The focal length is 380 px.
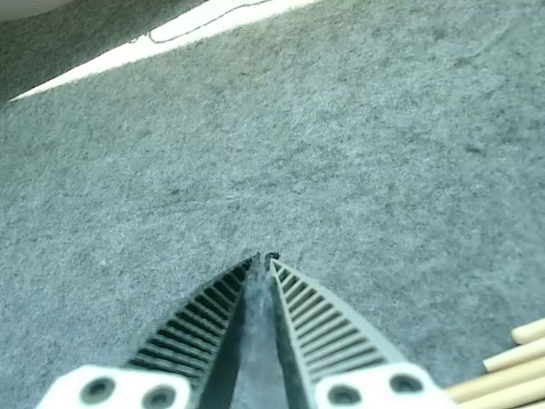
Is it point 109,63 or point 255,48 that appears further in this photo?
point 109,63

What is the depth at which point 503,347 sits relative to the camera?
14.1 centimetres

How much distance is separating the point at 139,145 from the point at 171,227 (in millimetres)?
81

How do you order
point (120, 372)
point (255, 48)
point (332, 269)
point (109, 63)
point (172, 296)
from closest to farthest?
point (120, 372) → point (332, 269) → point (172, 296) → point (255, 48) → point (109, 63)

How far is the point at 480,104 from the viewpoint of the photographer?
185mm

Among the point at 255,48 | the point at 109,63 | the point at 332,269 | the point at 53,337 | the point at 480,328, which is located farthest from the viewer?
the point at 109,63

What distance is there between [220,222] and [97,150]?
5.49 inches

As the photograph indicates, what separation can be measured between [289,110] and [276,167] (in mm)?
40

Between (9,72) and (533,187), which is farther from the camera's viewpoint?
(9,72)

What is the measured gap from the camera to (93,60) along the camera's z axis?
0.358m

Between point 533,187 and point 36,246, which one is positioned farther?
point 36,246

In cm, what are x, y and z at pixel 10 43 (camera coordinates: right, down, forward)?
(-30.9, -19.0, 45.2)

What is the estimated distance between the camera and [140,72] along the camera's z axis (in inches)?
12.47

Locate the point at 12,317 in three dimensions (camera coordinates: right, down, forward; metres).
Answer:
(-0.170, 0.074, 0.251)

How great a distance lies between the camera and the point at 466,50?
0.201 meters

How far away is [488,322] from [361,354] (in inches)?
3.49

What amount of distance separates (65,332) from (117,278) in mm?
44

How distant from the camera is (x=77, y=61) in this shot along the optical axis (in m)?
0.370

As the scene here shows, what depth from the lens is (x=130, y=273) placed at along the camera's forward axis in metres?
0.227

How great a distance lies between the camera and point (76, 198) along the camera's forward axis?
27.8cm

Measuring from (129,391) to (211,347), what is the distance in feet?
0.078

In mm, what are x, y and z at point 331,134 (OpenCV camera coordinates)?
(33, -38, 212)

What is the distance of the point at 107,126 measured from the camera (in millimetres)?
302
